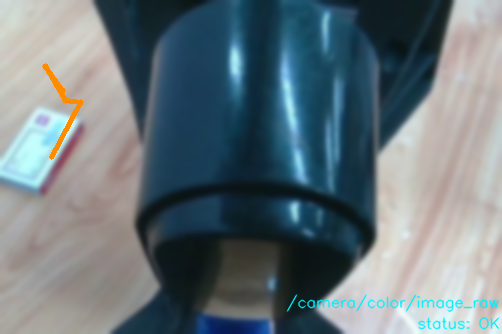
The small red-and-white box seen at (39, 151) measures 43 millimetres across.
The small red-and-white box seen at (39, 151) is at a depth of 353 millimetres.
